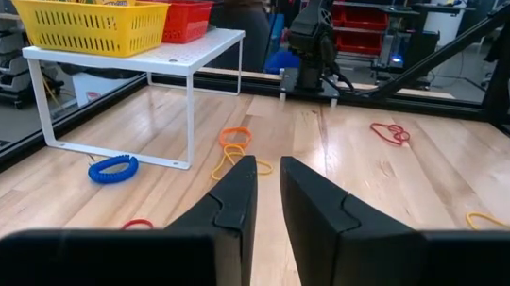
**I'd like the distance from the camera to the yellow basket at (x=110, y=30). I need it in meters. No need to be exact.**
The depth is 0.33 m.

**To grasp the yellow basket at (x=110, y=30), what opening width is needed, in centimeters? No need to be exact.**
roughly 6 cm

